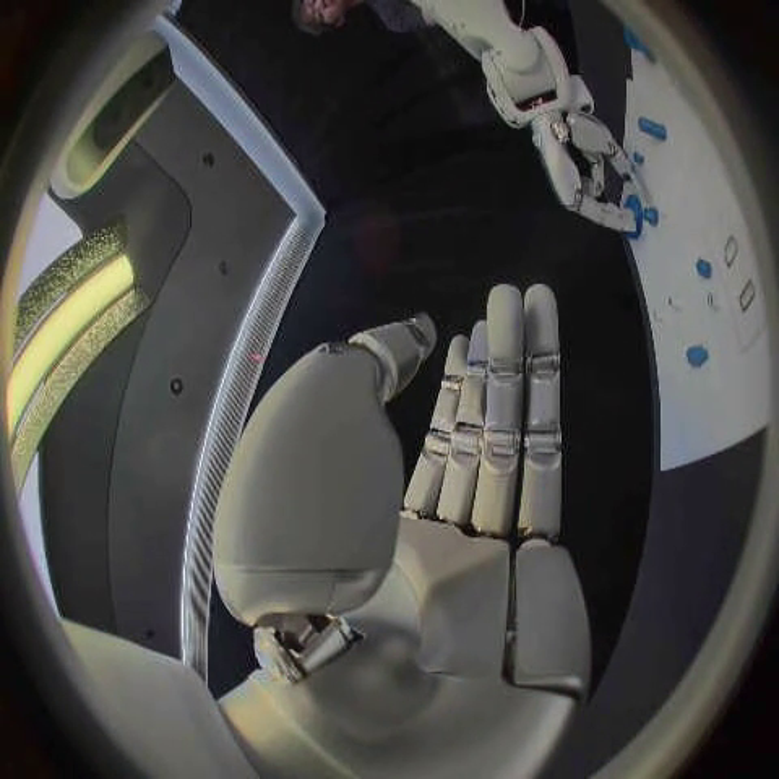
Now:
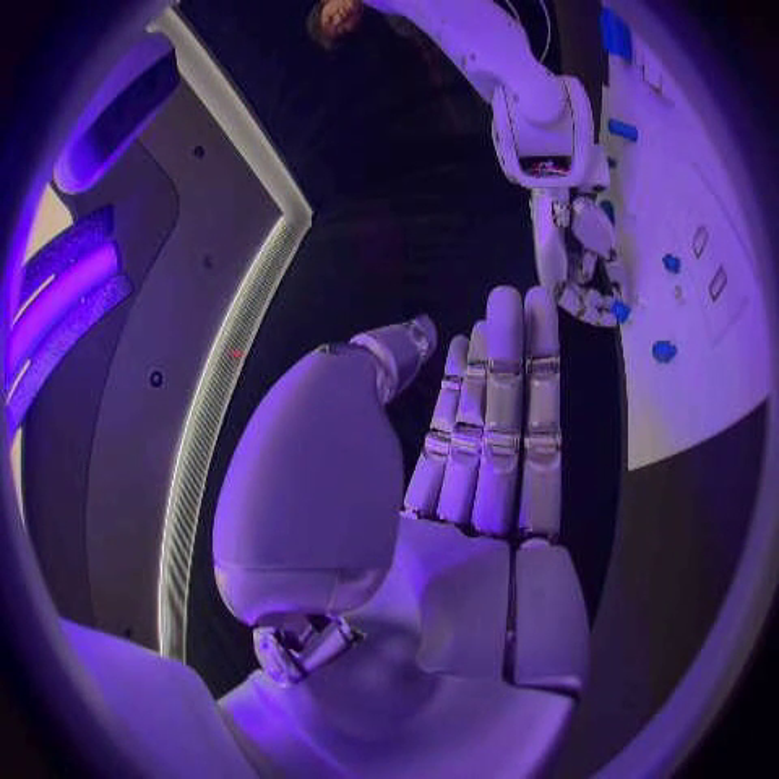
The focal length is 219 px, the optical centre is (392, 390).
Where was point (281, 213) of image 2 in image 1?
[294, 214]
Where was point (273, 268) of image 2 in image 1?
[288, 270]
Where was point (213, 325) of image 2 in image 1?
[231, 330]
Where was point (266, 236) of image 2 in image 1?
[280, 238]
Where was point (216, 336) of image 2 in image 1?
[234, 341]
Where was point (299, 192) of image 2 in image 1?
[311, 192]
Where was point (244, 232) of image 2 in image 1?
[257, 237]
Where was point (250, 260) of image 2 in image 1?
[265, 264]
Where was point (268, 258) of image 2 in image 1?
[283, 261]
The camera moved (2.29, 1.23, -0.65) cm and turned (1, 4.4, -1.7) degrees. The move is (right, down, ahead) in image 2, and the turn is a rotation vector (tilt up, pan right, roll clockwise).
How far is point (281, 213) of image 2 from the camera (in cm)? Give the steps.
In image 1: (294, 214)
Lens distortion: too large to triangulate
Estimated depth ≈ 160.8 cm
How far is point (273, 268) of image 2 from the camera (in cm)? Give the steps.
In image 1: (288, 270)
Lens distortion: too large to triangulate
Estimated depth ≈ 145.0 cm
